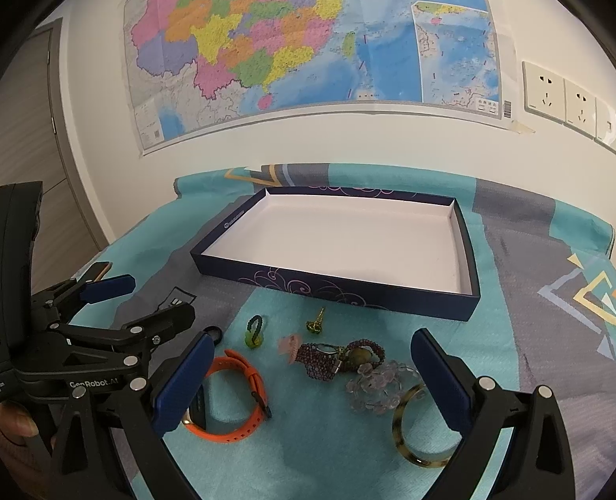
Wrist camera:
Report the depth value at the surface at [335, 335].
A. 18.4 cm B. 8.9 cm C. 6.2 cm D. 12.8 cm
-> A
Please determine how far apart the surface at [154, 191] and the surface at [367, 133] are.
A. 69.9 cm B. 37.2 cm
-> A
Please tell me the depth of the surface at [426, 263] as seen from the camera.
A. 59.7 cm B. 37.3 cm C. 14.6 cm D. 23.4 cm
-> D
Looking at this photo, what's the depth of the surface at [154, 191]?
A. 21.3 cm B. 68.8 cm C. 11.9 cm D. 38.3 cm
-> B
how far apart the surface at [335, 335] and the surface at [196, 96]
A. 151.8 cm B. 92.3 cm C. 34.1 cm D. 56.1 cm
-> D
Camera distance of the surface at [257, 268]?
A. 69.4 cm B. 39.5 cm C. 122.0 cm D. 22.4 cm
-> D
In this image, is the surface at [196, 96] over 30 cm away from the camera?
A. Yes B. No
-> A
